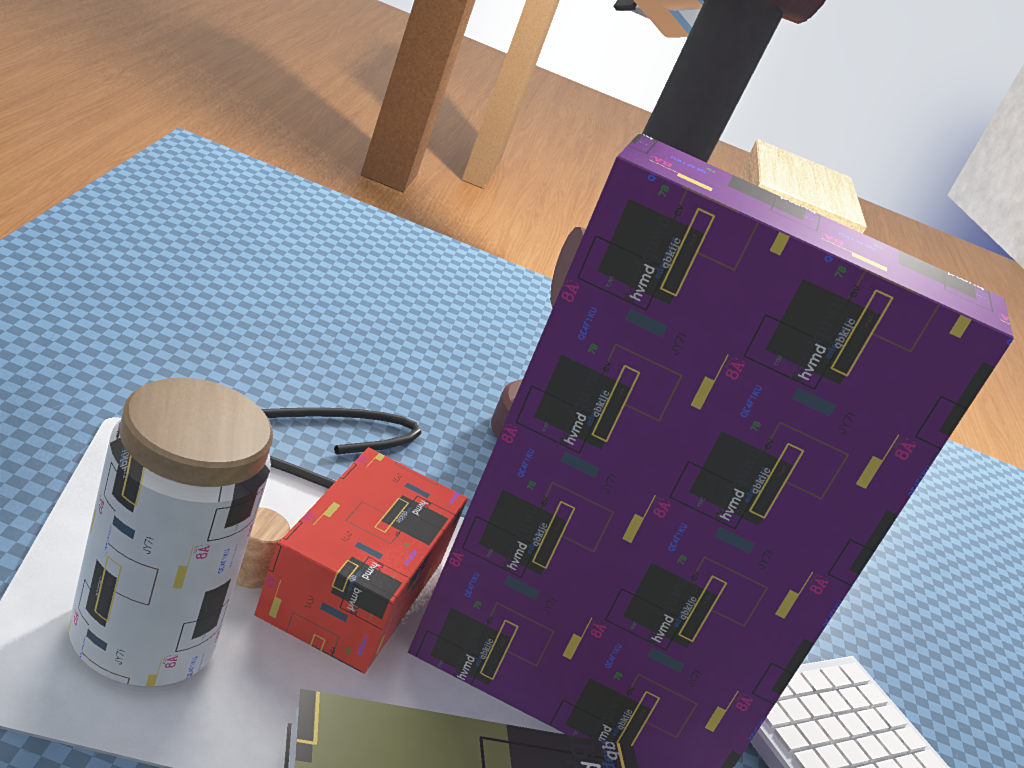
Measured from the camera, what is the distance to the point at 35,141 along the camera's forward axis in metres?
2.813

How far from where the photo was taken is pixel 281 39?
13.490 feet

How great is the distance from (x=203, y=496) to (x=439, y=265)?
647 mm

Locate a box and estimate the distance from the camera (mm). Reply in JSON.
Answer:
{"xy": [360, 559], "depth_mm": 665}

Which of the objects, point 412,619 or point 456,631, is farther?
point 412,619

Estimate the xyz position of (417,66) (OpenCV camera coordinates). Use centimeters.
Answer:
(-25.4, -85.5, 316.5)

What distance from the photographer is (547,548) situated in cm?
63.9

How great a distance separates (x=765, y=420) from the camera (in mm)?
572

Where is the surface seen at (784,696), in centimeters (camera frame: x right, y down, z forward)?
(17.6, 20.2, 76.1)

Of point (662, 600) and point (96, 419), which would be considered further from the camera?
point (96, 419)

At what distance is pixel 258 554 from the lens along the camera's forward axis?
68.3cm

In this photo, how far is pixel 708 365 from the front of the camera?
0.570 m

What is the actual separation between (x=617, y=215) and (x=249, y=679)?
32.0 cm

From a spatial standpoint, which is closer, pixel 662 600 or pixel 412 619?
pixel 662 600

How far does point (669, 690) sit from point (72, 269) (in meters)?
0.575

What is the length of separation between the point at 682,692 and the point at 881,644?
0.972 feet

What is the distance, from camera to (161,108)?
3.241 meters

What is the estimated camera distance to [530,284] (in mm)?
1205
